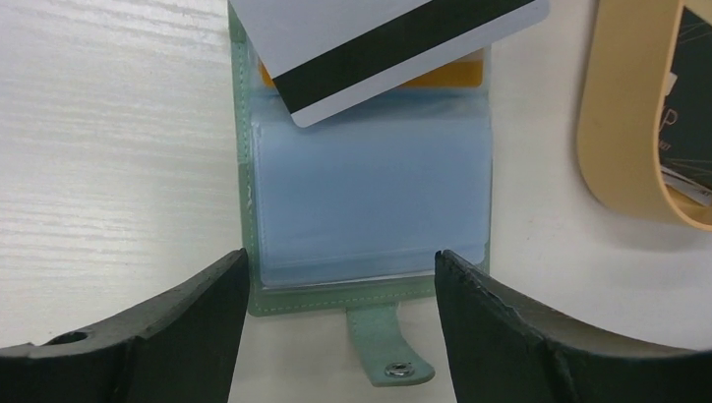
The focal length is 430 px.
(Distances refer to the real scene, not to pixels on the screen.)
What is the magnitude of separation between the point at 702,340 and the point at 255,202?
25.1 centimetres

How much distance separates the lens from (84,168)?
0.14m

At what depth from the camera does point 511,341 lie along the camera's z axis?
81mm

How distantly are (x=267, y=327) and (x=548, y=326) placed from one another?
0.11 meters

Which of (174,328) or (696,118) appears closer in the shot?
(174,328)

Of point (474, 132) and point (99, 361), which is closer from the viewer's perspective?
point (99, 361)

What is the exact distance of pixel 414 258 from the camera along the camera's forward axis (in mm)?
173

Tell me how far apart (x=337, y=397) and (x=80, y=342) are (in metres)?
0.13

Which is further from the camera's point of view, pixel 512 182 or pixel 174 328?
pixel 512 182

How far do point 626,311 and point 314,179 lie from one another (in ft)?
0.57

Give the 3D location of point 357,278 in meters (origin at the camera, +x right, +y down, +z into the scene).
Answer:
(0.000, 0.030, 0.167)

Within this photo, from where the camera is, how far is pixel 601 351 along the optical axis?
64mm

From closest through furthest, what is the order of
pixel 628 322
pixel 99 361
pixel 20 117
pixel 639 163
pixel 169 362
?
1. pixel 99 361
2. pixel 169 362
3. pixel 20 117
4. pixel 639 163
5. pixel 628 322

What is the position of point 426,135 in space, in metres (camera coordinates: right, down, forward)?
(0.027, -0.026, 0.167)

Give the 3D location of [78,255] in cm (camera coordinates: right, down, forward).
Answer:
(-9.6, 1.9, 14.3)

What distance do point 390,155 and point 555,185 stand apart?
0.278 feet

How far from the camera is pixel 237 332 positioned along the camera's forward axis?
0.425 feet

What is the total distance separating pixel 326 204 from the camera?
0.525 feet

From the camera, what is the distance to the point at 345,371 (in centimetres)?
17.5

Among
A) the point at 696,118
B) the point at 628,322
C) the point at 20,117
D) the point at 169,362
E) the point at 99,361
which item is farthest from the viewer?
the point at 628,322

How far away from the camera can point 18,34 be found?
133 millimetres

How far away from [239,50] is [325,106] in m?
0.04

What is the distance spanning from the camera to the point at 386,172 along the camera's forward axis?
16.4 cm
